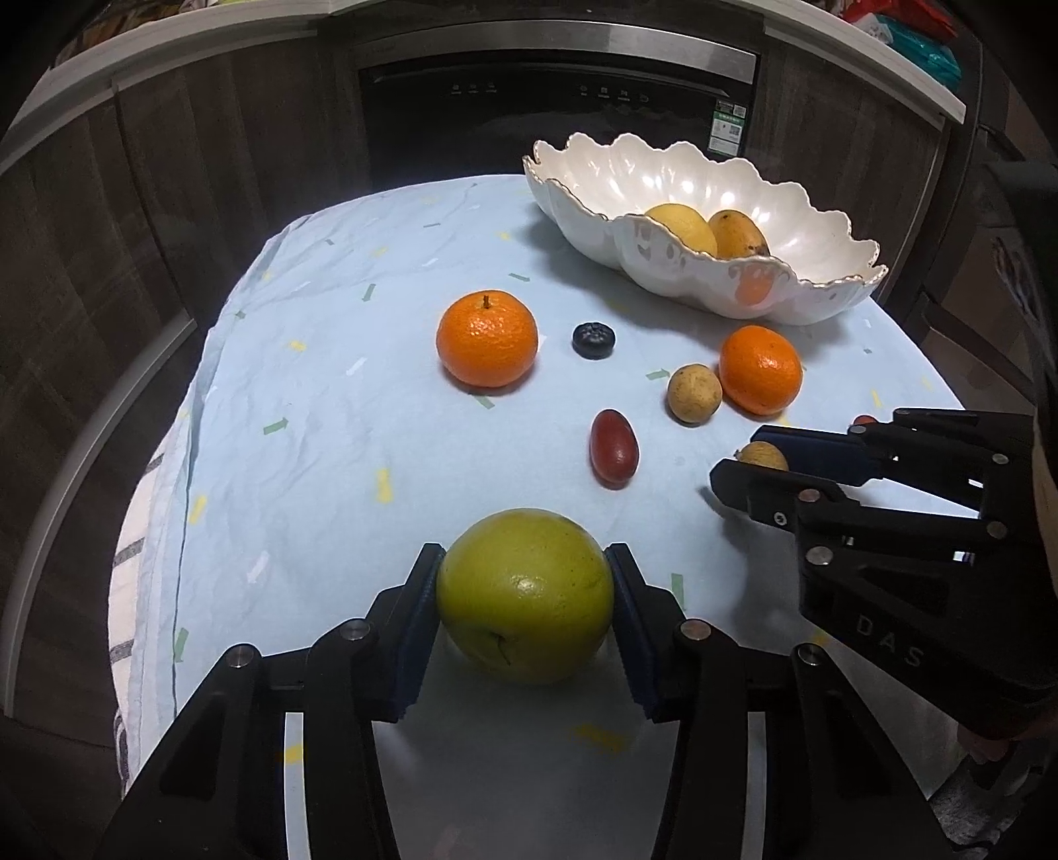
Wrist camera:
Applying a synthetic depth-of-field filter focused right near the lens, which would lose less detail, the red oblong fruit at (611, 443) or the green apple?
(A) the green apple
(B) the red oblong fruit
A
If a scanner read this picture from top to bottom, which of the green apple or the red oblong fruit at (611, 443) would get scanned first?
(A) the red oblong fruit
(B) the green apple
A
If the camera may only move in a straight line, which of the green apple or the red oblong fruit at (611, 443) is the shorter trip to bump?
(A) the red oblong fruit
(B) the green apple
B
